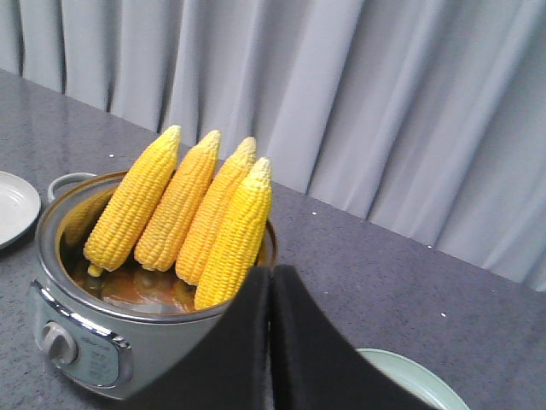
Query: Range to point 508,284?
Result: 28.9 inches
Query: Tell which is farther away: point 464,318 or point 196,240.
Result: Point 464,318
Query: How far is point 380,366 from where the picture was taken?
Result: 19.6 inches
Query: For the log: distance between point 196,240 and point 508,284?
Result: 22.3 inches
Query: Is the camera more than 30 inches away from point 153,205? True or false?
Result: False
